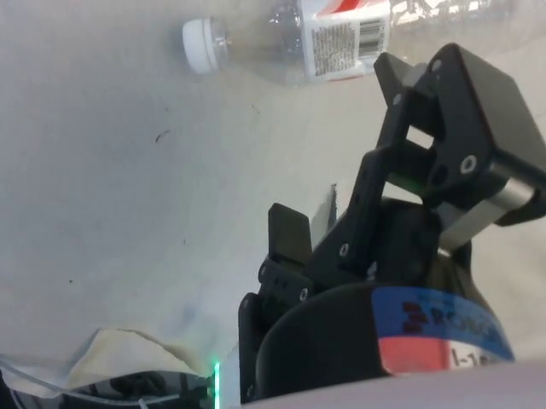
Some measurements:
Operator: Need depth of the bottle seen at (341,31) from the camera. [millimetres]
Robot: Maybe 299 millimetres.
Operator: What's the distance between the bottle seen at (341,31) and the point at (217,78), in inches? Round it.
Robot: It's about 5 inches.
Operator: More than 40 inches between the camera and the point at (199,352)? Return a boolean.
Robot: false
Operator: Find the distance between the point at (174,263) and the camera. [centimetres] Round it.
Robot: Somewhere near 53 centimetres.
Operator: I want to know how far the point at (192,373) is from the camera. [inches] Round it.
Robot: I'd say 25 inches.
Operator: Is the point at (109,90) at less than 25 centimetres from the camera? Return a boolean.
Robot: false
